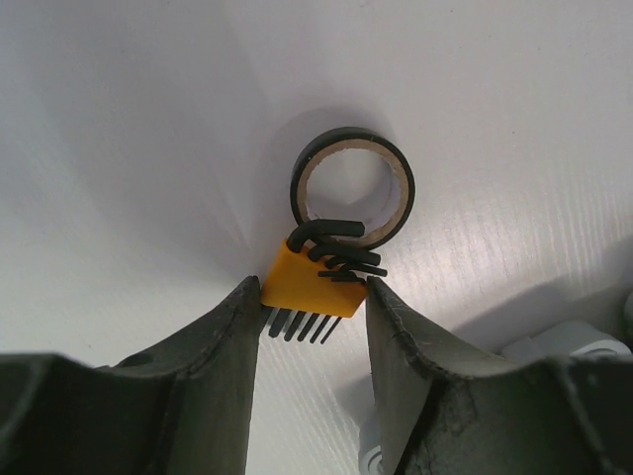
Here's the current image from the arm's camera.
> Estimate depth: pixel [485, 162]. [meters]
0.138 m
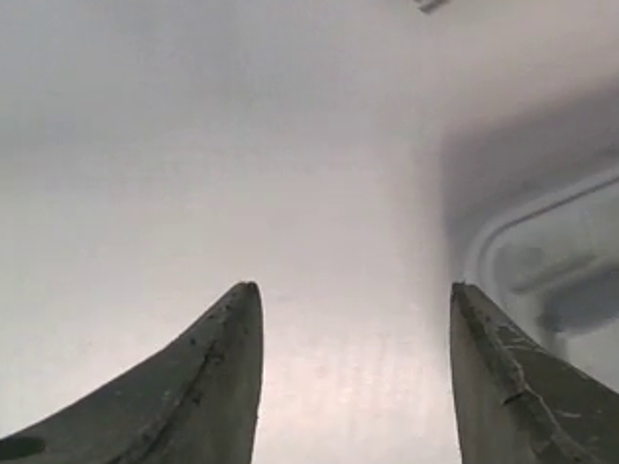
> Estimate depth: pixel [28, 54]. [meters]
0.181 m
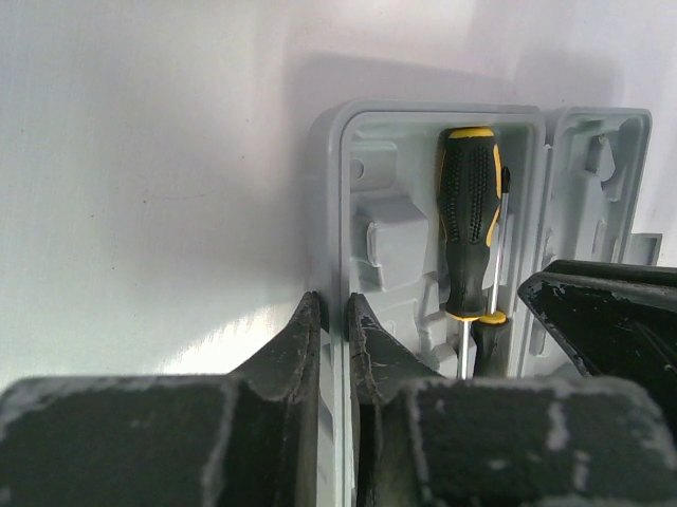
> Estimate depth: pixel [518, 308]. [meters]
0.215 m
